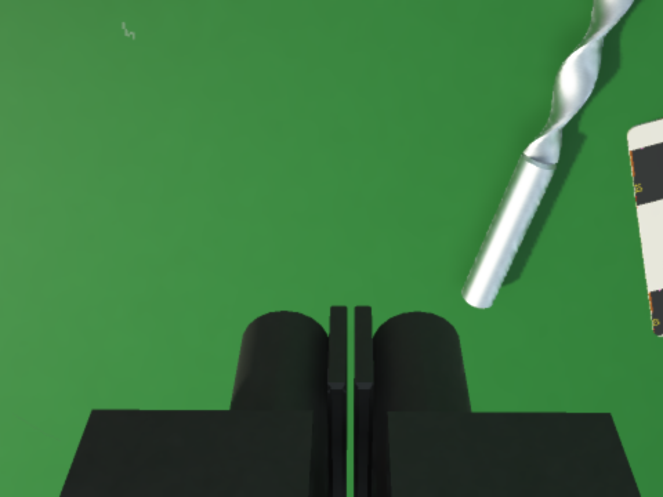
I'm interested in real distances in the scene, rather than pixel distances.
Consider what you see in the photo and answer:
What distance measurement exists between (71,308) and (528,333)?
0.16 metres

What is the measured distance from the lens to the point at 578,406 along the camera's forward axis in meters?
0.32

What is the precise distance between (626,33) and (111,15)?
147 millimetres

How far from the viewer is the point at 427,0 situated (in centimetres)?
23.5

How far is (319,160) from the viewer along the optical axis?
0.860 ft

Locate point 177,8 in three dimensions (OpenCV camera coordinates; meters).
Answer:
(-0.043, -0.067, 0.236)

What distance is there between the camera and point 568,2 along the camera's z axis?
23.5cm

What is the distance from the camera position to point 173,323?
11.71 inches

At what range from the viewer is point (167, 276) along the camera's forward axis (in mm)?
286

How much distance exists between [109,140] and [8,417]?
129mm

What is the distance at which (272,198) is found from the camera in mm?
270

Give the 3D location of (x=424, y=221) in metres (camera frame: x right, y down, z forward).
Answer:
(0.031, -0.009, 0.274)

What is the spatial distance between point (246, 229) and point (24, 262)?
0.251ft

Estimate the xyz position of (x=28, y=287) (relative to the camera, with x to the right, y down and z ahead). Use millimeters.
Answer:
(-104, 13, 289)

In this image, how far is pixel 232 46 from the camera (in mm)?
242

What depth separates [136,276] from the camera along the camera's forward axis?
286 millimetres
